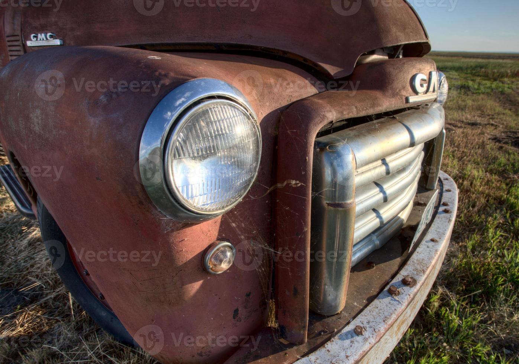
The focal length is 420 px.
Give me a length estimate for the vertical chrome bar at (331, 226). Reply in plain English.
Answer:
Roughly 33.8cm at its longest.
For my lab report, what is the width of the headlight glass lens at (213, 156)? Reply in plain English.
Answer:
About 18.2cm across.
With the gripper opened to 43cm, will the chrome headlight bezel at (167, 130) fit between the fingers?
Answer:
Yes
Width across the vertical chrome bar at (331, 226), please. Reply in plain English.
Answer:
Just about 8.3cm.
